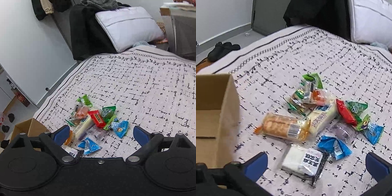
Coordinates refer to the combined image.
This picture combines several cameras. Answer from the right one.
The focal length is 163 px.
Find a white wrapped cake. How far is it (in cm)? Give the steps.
Position in the image: (304, 162)
Edge pixels: (296, 175), (306, 148)
Apparent span = √((306 − 296)² + (175 − 148)²) = 29 px
True span ≈ 5.0 cm
Distance from the camera = focal length × true span / apparent span = 163 × 5.0 / 29 = 28.1 cm
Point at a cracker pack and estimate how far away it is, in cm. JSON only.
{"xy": [284, 127], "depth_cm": 28.1}
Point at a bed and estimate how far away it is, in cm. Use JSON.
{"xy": [362, 68], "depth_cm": 51.7}
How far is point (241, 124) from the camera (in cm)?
30.5
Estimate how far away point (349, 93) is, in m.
0.426
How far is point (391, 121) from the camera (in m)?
0.388
